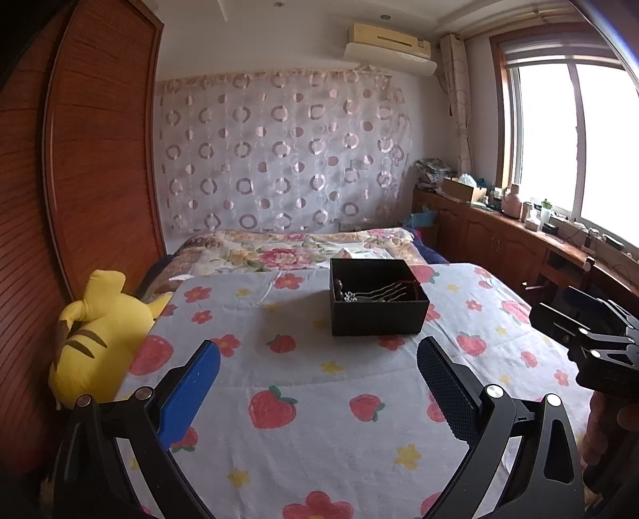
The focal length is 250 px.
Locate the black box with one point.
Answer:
(378, 298)

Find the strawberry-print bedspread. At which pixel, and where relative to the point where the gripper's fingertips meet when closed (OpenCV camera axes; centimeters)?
(320, 399), offset (0.1, 9.8, 10.0)

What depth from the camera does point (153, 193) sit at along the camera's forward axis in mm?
1020

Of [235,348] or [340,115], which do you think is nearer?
[235,348]

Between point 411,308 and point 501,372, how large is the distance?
159mm

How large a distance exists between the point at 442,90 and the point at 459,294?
256.7cm

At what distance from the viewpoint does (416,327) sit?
31.5cm

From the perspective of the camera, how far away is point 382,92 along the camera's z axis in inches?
68.95

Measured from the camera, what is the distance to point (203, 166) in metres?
1.815

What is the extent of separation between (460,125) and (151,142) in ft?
7.712

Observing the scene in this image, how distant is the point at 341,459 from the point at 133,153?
1279 mm

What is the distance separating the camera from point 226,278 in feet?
1.515

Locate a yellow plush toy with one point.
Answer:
(96,339)

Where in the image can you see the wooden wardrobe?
(100, 160)

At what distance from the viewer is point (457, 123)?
169.2 cm

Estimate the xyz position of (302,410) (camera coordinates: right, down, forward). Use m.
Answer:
(-0.017, 0.139, 0.219)

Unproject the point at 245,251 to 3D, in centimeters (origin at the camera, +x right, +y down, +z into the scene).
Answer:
(-39.0, -10.9, 126.3)

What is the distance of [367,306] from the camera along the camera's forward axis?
297 mm

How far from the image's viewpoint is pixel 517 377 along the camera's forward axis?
0.222 metres

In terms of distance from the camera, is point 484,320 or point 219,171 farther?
point 219,171

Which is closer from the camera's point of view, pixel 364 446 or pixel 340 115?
pixel 364 446
